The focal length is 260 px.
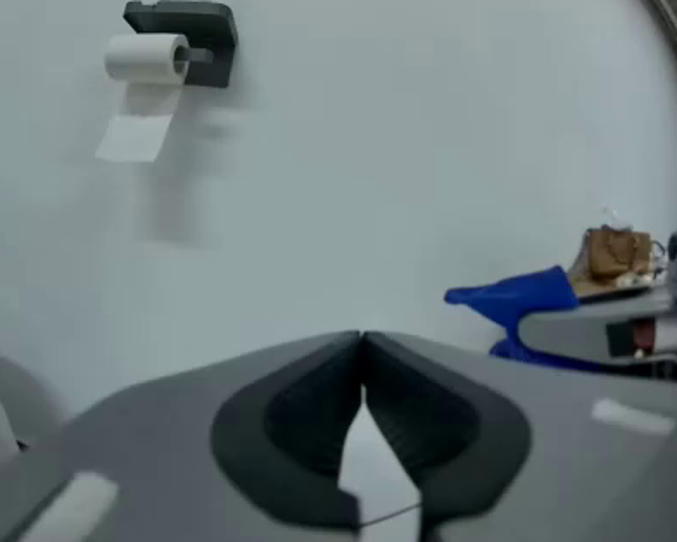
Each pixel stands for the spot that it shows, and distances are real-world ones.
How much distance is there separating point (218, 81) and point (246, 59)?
6.3cm

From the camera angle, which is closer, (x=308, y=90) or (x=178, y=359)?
(x=308, y=90)

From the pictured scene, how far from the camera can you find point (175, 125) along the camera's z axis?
349 millimetres

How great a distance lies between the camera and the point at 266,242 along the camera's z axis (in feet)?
1.463

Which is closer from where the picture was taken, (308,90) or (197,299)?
(308,90)

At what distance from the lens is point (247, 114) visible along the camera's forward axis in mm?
369

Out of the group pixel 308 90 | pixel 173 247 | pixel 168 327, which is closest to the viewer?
pixel 308 90

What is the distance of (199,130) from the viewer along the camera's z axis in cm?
36.1

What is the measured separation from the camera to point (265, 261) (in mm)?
456

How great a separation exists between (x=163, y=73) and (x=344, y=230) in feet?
1.256

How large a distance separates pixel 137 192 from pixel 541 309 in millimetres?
548

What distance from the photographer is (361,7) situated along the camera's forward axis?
32.9 cm

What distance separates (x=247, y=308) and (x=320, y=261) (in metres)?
0.157

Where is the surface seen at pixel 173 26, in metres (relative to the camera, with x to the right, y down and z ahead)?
(-0.260, -0.341, 0.241)

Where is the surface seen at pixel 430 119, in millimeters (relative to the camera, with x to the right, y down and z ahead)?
(184, -293, 434)

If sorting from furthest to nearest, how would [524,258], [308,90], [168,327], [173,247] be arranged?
[524,258], [168,327], [173,247], [308,90]

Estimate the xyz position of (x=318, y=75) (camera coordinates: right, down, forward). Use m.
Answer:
(-0.040, -0.336, 0.367)

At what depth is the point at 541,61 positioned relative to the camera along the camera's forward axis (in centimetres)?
43.8

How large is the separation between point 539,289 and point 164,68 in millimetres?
475

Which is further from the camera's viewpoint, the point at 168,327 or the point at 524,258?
the point at 524,258

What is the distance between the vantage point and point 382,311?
0.541m

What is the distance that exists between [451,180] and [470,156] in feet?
0.248

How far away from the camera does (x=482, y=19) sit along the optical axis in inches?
14.65
